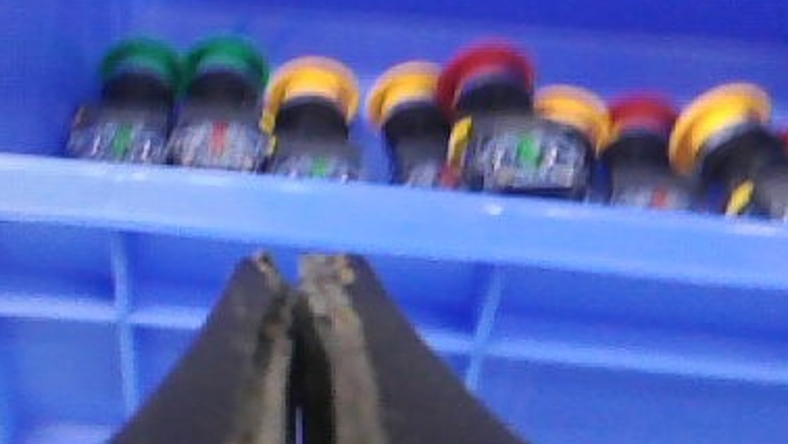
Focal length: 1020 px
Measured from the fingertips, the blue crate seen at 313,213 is six centimetres away.
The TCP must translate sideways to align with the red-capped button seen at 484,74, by eight centimetres right.
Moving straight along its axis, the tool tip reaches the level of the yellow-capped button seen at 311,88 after twenty-nine centimetres.
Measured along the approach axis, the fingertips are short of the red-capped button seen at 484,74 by twenty-eight centimetres.
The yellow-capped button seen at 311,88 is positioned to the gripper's right.
